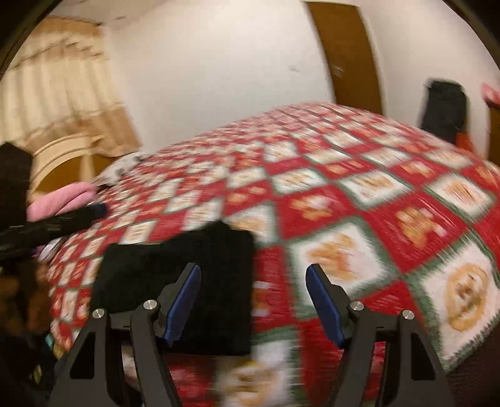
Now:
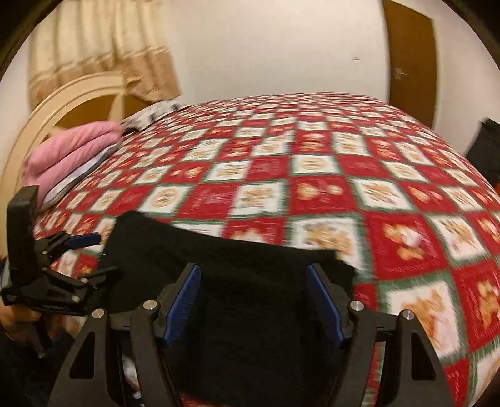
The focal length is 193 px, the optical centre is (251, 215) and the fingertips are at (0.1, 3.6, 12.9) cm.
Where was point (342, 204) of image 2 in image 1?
[261, 199]
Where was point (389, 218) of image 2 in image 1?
[299, 195]
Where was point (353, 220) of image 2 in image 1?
[268, 207]
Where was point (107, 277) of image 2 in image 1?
[102, 296]
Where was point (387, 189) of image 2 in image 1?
[304, 175]
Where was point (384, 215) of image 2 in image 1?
[295, 195]
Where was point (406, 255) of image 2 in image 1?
[312, 216]
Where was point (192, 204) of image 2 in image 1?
[157, 231]
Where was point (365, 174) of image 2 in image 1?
[287, 170]
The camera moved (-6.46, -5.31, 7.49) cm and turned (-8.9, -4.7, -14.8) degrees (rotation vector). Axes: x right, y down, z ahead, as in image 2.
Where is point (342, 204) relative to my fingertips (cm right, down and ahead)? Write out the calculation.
In image 1: (261, 199)
Lens distortion: too large to triangulate
Estimated depth ~ 23.2 cm
Right of the camera ~ 11.9 cm
Down from the camera ~ -1.4 cm
From the fingertips = (right, down, depth) - fingertips = (11.9, -1.4, 23.2) - (0.1, 3.6, 12.9) = (11.8, -5.0, 10.3) cm
Between the fingers? no
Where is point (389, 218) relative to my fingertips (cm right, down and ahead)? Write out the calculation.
In image 1: (299, 195)
Lens distortion: too large to triangulate
Estimated depth ~ 19.1 cm
Right of the camera ~ 16.8 cm
Down from the camera ~ 0.4 cm
From the fingertips = (right, down, depth) - fingertips = (16.8, 0.4, 19.1) - (0.1, 3.6, 12.9) = (16.7, -3.2, 6.2) cm
Between the fingers? no
